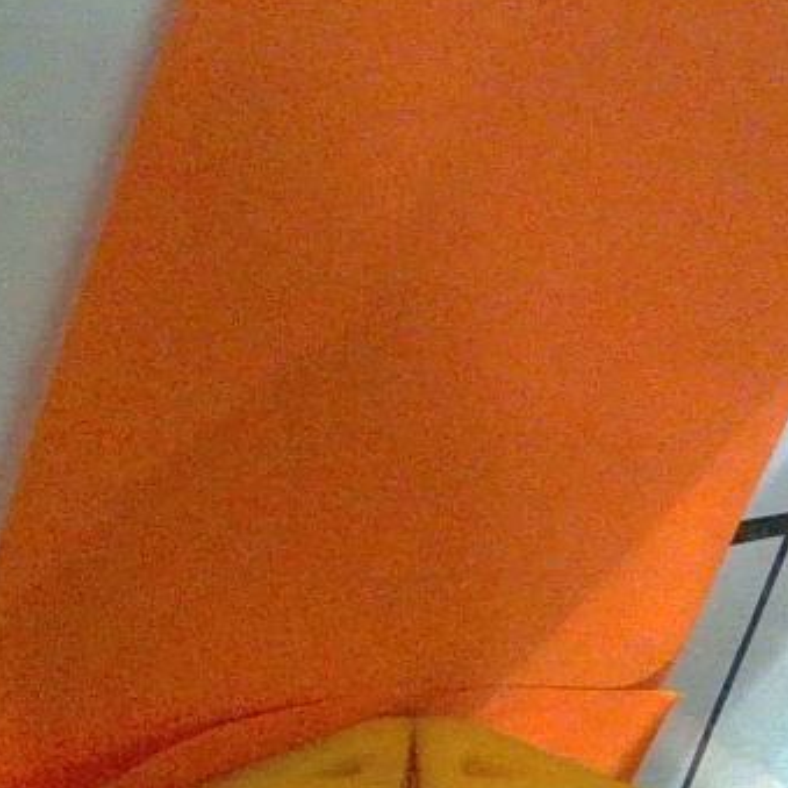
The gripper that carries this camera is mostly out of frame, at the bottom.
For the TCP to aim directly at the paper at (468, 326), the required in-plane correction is 0 cm right and 5 cm up.
